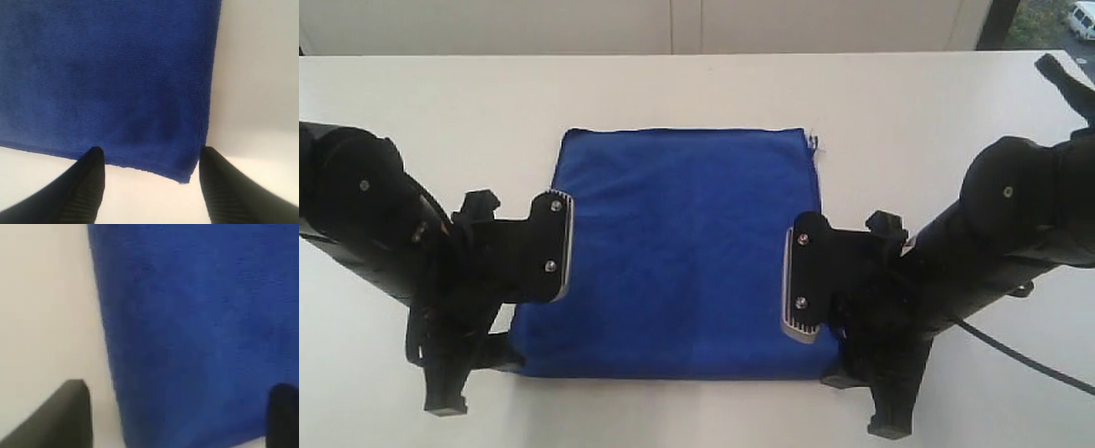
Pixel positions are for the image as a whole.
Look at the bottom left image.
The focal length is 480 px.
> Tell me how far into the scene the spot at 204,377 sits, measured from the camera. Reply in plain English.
I'd estimate 5.8 in.
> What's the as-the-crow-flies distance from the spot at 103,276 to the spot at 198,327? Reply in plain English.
I get 1.3 in.
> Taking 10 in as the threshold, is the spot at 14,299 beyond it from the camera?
No.
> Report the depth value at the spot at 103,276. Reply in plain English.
Roughly 5.5 in from the viewpoint.
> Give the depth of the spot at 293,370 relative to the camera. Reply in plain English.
Depth: 6.1 in.
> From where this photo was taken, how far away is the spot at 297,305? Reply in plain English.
Close to 6.0 in.
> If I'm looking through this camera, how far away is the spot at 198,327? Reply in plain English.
Maybe 5.8 in.
